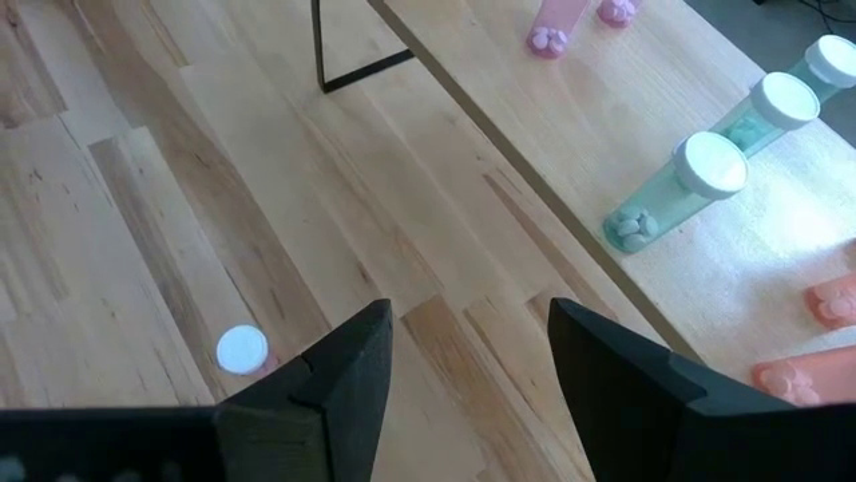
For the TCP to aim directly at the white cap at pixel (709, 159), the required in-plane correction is 8.8 cm to the right and 2.9 cm up.
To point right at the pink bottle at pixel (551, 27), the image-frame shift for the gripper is up.
